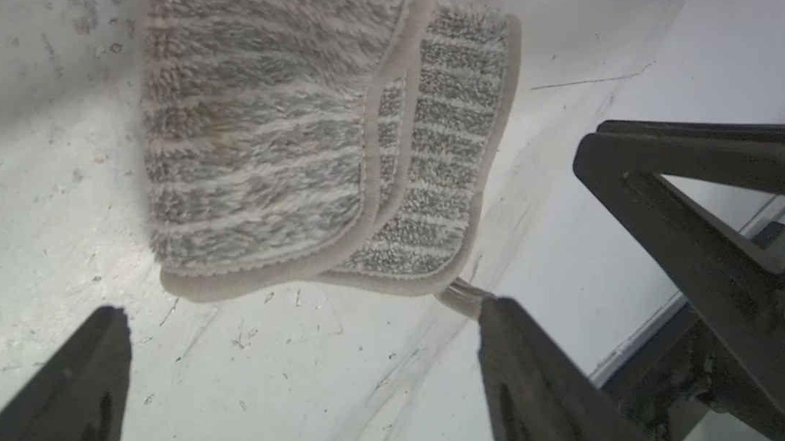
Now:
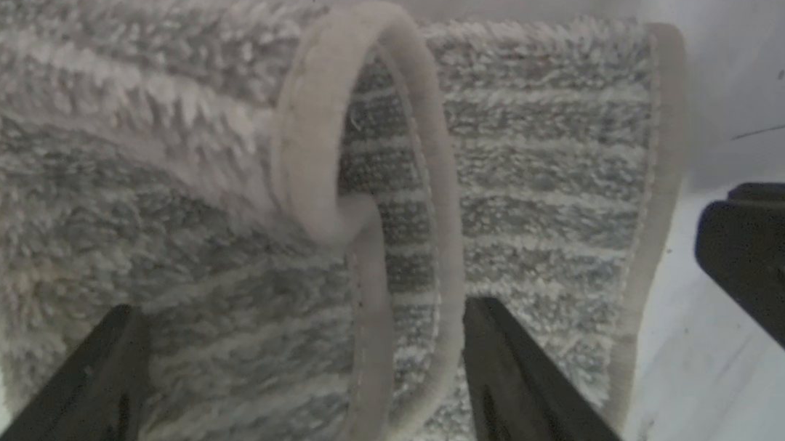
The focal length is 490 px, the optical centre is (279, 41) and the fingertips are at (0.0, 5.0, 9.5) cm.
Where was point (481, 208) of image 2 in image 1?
[417, 103]
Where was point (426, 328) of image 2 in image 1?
[389, 169]
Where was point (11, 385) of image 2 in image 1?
[175, 175]
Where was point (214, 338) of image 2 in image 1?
[299, 155]
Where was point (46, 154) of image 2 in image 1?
[217, 21]
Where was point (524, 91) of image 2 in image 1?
[450, 37]
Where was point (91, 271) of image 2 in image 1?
[232, 100]
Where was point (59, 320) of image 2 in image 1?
[211, 129]
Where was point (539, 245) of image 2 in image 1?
[444, 131]
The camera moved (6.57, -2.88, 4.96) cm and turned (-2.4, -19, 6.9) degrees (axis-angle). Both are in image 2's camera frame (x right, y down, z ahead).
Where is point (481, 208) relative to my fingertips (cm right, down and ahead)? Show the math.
Same point in image 1: (417, 103)
Lens distortion: small
With the camera's turn undone = (417, 103) rotated by (2.4, 19, -6.9) degrees = (624, 60)
Disparity in y = 60 - 208 = -148 px
Pixels from centre = 60 - 41 = 19 px
Depth = (focal length · move down - pixels from centre · move ahead) / disparity = (490 · (-2.88) - 19 · 4.96) / (-148) = (-1411.2 - 94.24) / (-148) = -1505.44 / (-148) = 10.2 cm
Right of the camera ≈ 4.2 cm
Down from the camera ≈ 3.2 cm
Offset = (right, down, depth) - fingertips = (4.2, 3.2, 10.2) - (0.0, 5.0, 9.5) = (4.2, -1.8, 0.7) cm
If I closed now, would that point be between the fingertips? maybe
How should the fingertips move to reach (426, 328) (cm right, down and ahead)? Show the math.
Same point in image 1: (389, 169)
Lens distortion: small
With the camera's turn undone = (389, 169) rotated by (2.4, 19, -6.9) degrees = (595, 138)
Disparity in y = 138 - 328 = -190 px
Pixels from centre = 138 - 41 = 97 px
Depth = (focal length · move down - pixels from centre · move ahead) / disparity = (490 · (-2.88) - 97 · 4.96) / (-190) = (-1411.2 - 481.12) / (-190) = -1892.32 / (-190) = 10.0 cm
Right of the camera ≈ 3.0 cm
Down from the camera ≈ 5.5 cm
Offset = (right, down, depth) - fingertips = (3.0, 5.5, 10.0) - (0.0, 5.0, 9.5) = (3.0, 0.5, 0.5) cm
If I closed now, would that point be between the fingertips? maybe
